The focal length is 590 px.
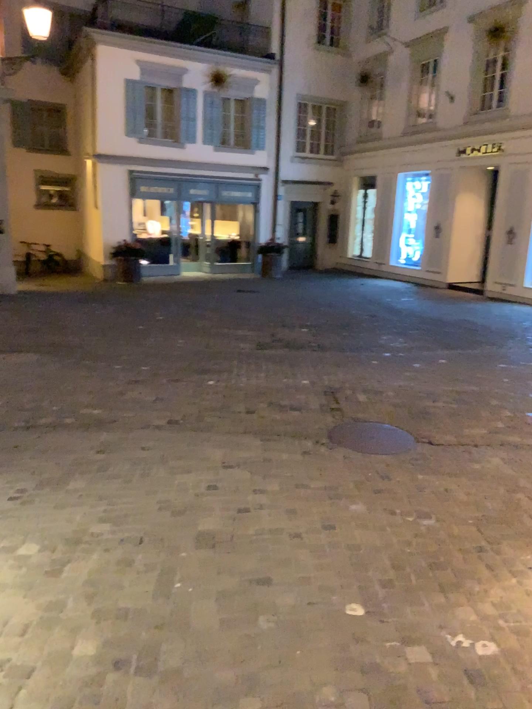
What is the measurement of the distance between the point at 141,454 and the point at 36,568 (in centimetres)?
154

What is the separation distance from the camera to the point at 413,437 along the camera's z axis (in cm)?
495

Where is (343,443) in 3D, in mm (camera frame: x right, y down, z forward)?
(642, 787, 4801)

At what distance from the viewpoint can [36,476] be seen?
13.0ft

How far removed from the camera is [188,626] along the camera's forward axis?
2.52m

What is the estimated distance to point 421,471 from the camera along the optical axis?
4281 millimetres

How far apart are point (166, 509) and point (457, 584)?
169 centimetres

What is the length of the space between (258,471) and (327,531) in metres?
0.95

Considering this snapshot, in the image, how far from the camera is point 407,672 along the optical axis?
2.29 metres

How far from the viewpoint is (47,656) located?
2311 mm

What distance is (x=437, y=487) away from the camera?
4012 mm

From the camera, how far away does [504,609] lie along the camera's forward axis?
2.70m

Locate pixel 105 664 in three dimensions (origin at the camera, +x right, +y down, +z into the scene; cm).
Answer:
(-62, 123, 228)

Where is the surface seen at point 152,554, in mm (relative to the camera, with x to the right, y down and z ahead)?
(-587, 1081, 3070)

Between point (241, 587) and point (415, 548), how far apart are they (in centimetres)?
102

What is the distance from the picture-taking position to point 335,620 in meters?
2.59
